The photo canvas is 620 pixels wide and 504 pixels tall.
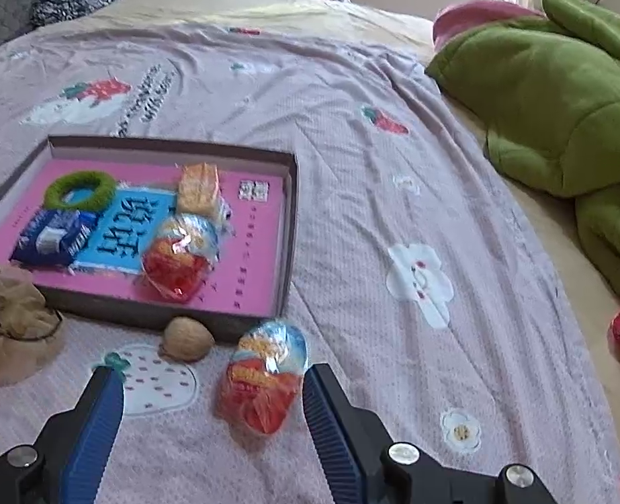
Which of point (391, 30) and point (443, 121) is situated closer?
point (443, 121)

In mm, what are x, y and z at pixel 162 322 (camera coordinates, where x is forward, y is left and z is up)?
(282, 106, -51)

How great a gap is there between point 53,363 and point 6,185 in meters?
0.229

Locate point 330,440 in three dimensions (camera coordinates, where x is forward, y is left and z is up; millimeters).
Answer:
(94, -7, -45)

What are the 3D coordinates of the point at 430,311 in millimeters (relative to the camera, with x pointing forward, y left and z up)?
(345, -105, -49)

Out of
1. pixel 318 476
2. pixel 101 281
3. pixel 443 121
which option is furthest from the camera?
pixel 443 121

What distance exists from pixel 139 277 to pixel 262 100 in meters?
0.369

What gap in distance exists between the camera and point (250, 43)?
771 mm

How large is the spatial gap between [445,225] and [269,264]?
0.207 metres

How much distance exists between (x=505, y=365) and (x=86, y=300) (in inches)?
13.31

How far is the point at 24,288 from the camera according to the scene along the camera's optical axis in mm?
245

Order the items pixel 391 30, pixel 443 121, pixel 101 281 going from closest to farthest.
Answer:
pixel 101 281, pixel 443 121, pixel 391 30

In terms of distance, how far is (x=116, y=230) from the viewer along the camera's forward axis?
0.355 m

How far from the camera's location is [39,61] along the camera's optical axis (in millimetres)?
629

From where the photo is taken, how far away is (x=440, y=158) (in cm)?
54.3

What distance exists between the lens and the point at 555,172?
51.9 centimetres

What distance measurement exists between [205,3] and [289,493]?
4.527 ft

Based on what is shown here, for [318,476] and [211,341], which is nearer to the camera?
[318,476]

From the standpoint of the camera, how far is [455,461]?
0.243 metres

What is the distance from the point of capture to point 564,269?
436 millimetres

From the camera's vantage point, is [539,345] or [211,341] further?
[539,345]

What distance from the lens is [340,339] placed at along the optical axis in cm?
31.0

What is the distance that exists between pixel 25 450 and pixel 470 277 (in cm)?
38.7
